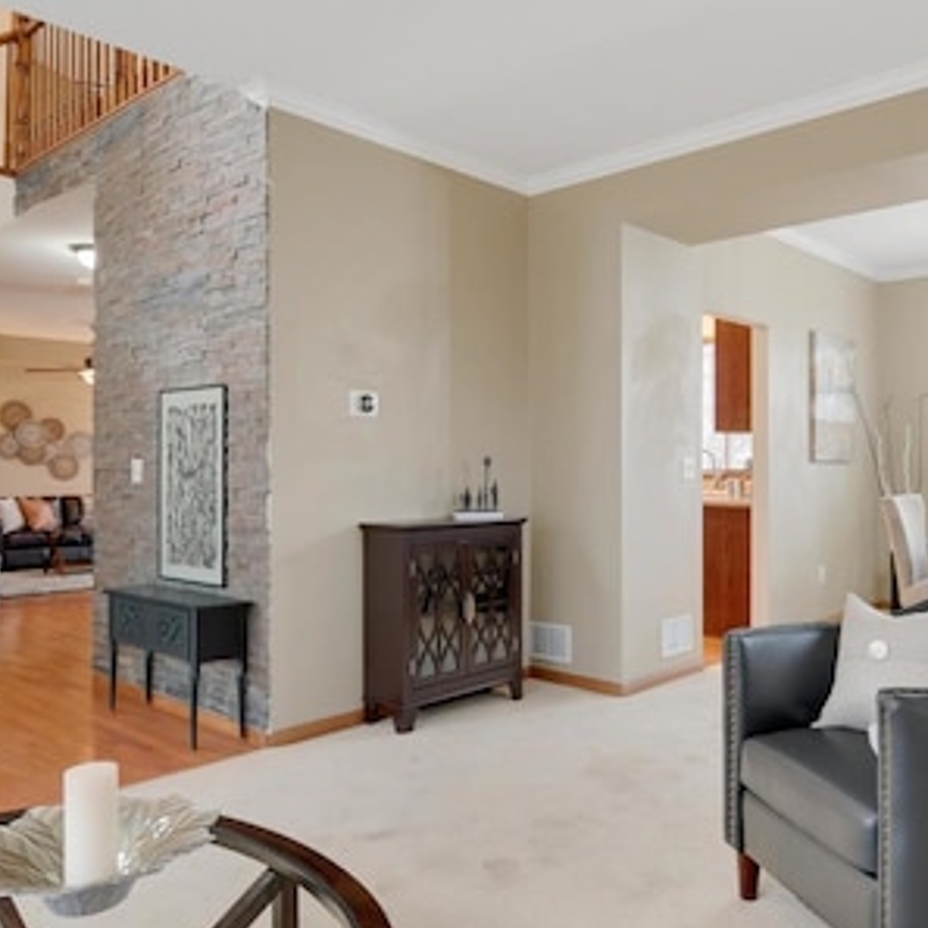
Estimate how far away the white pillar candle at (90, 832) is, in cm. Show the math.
Endpoints: (89, 761), (89, 886)
True size ≈ 18.5 cm
Size in pixels = 886 − 761 = 125 px
Focal length ≈ 930 px
Depth = focal length × true size / size in pixels = 930 × 18.5 / 125 = 137.6 cm
